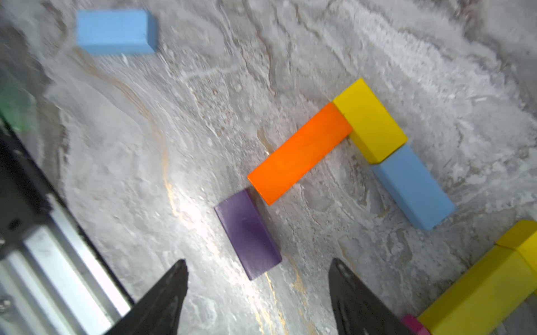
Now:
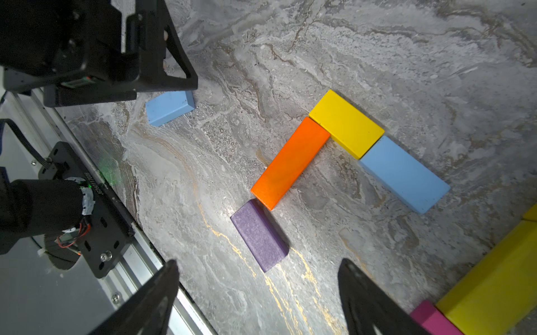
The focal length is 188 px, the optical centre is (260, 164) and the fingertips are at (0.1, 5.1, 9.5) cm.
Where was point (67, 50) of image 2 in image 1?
out of view
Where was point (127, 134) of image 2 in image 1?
[58, 60]
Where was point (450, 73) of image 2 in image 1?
[465, 97]
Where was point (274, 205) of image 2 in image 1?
[274, 200]
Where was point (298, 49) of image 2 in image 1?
[327, 21]
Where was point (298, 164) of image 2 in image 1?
[311, 157]
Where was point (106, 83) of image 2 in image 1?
out of view
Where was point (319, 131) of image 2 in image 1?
[341, 123]
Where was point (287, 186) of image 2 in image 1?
[293, 179]
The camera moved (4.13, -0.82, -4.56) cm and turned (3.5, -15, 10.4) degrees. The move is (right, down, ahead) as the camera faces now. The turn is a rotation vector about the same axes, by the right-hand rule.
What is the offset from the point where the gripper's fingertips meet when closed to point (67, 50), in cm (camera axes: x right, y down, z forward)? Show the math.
Same point in image 1: out of view, so can't triangulate
Depth ≈ 12.0 cm
Right of the camera ≈ -12.3 cm
Down from the camera ≈ -6.8 cm
From the fingertips = (right, down, depth) - fingertips = (-12.3, -6.8, 12.0) - (0.1, 5.1, 9.5) = (-12.4, -11.9, 2.5) cm
Between the fingers? no
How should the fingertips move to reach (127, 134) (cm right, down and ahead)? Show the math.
Same point in image 1: (58, 60)
Lens distortion: small, but non-square pixels can throw off triangulation
Depth ≈ 26.6 cm
Right of the camera ≈ -18.8 cm
Down from the camera ≈ -3.8 cm
From the fingertips = (right, down, depth) - fingertips = (-18.8, -3.8, 26.6) - (0.1, 5.1, 9.5) = (-18.9, -8.9, 17.1) cm
Between the fingers? no
